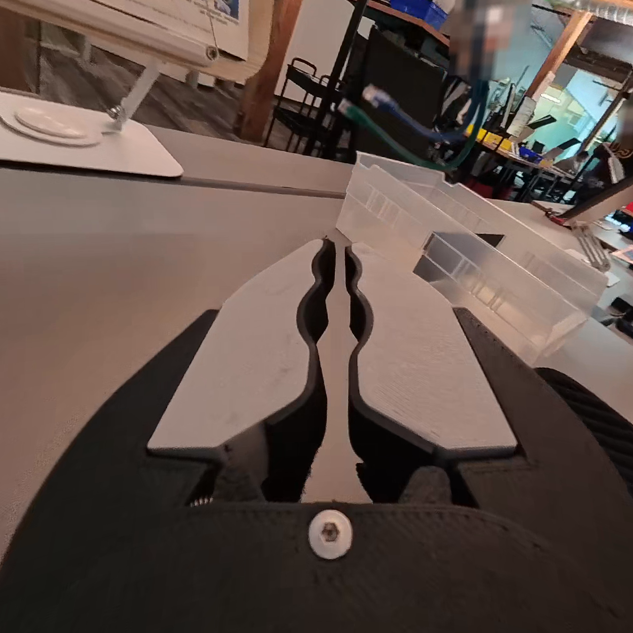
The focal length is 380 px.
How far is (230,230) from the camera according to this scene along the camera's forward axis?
386 millimetres

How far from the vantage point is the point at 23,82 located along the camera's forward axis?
208.2 cm

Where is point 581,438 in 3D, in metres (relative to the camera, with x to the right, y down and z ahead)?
(0.046, 0.020, 0.066)

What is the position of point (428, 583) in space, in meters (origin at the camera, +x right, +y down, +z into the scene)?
(0.014, 0.031, 0.049)

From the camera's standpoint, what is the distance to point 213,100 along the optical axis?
361.9 cm

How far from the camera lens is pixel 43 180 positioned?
0.33 meters

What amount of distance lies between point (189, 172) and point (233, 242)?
151mm

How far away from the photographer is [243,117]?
9.561 feet

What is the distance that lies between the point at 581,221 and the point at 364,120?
893 millimetres

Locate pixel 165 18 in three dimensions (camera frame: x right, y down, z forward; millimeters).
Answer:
(-130, -261, 307)

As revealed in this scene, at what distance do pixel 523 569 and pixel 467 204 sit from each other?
57.2cm

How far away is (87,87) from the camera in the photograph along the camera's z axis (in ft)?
8.53

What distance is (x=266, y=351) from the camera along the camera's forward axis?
0.09 meters

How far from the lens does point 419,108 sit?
1115mm

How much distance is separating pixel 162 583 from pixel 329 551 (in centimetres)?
2.1

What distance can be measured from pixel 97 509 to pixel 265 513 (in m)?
0.03

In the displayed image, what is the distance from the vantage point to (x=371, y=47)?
85.4cm

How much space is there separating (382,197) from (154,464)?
0.40 m
